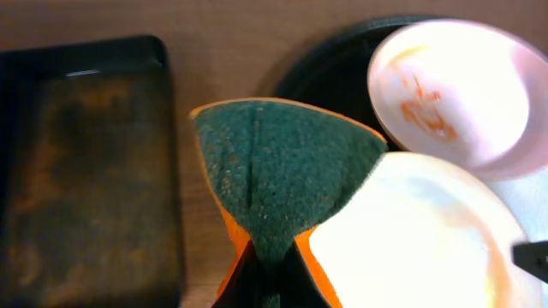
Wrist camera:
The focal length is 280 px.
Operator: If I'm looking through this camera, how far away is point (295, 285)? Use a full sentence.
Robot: Point (295, 285) appears at a camera distance of 2.5 inches.
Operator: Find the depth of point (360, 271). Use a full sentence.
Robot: The scene depth at point (360, 271) is 9.1 inches.
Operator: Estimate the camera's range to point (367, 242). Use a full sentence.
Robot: Along the camera's viewing axis, point (367, 242) is 9.4 inches out.
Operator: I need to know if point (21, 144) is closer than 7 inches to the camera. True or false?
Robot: False
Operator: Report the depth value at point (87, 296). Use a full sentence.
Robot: As far as I can tell, point (87, 296) is 9.7 inches from the camera.
